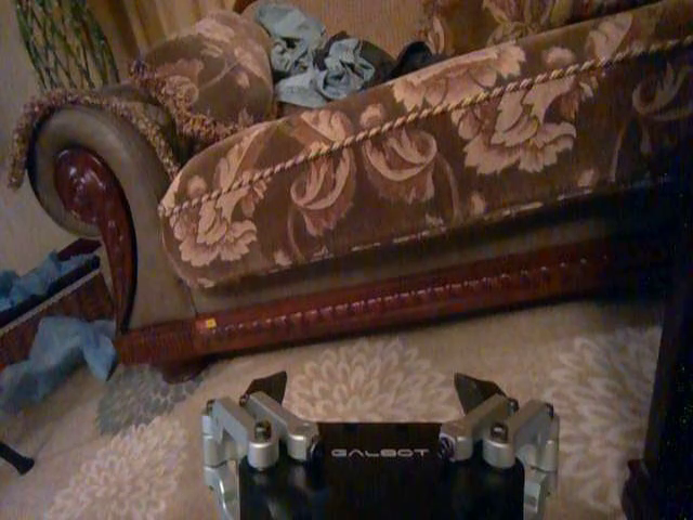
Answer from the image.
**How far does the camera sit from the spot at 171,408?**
approximately 96.4cm

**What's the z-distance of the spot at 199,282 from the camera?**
approximately 78.9cm

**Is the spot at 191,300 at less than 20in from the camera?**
no

